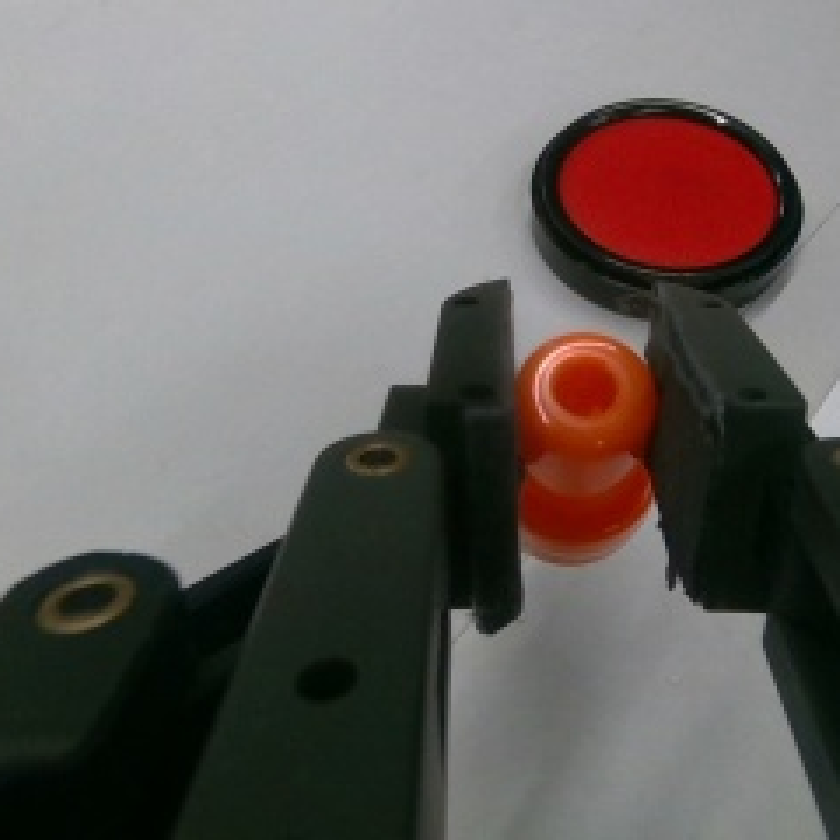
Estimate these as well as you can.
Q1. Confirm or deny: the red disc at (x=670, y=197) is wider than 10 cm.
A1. No

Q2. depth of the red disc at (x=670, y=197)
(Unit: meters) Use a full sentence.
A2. Relative to the camera, the red disc at (x=670, y=197) sits at a depth of 0.191 m.

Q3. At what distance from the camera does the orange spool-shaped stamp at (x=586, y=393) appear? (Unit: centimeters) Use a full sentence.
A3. The depth of the orange spool-shaped stamp at (x=586, y=393) is 10.6 cm.

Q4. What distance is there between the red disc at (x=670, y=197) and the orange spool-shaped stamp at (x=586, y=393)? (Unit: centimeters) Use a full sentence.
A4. distance from the red disc at (x=670, y=197) to the orange spool-shaped stamp at (x=586, y=393) is roughly 10.3 cm

